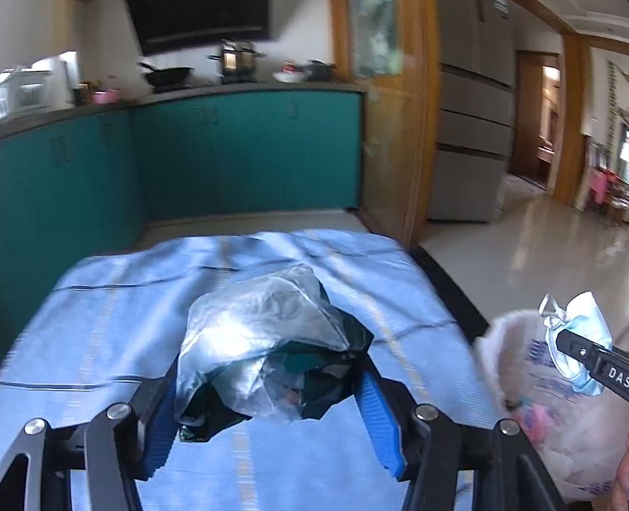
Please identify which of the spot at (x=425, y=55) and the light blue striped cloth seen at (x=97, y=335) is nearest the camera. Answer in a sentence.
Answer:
Weighing the spot at (x=425, y=55) against the light blue striped cloth seen at (x=97, y=335) for camera distance, the nearer is the light blue striped cloth seen at (x=97, y=335).
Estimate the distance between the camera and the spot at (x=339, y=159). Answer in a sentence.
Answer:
The spot at (x=339, y=159) lies at roughly 1.72 meters from the camera.
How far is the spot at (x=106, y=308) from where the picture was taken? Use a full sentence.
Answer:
The camera's distance to the spot at (x=106, y=308) comes out to 0.30 meters.
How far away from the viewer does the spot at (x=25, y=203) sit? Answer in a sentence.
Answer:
From the lens, the spot at (x=25, y=203) is about 0.54 meters away.
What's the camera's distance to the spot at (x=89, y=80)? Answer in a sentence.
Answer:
The camera is separated from the spot at (x=89, y=80) by 1.46 meters.
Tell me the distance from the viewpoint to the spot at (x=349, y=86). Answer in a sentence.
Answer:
The spot at (x=349, y=86) appears at a camera distance of 1.51 meters.
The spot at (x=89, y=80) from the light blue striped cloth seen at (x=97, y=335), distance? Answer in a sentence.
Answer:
The estimated distance from the light blue striped cloth seen at (x=97, y=335) to the spot at (x=89, y=80) is 2.27 meters.
